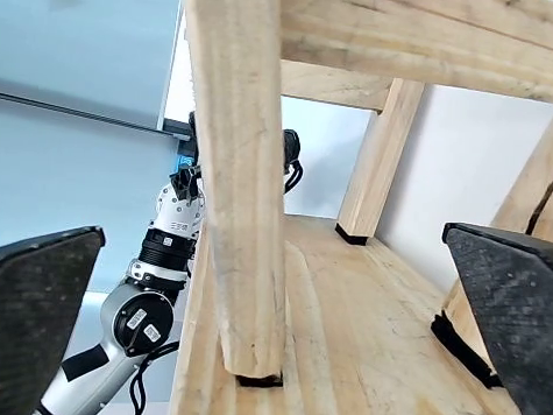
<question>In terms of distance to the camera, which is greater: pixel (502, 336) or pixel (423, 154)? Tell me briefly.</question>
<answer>Looks like pixel (423, 154).</answer>
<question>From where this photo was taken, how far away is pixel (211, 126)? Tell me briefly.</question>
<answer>It's roughly 7.5 centimetres from the lens.</answer>
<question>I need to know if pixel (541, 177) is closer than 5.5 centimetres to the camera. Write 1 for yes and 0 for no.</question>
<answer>0</answer>
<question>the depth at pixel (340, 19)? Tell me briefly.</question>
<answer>About 8.6 centimetres.</answer>
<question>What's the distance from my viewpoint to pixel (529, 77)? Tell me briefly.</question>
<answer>About 10.0 centimetres from the camera.</answer>
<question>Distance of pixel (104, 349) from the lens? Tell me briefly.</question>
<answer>Maybe 38.8 centimetres.</answer>
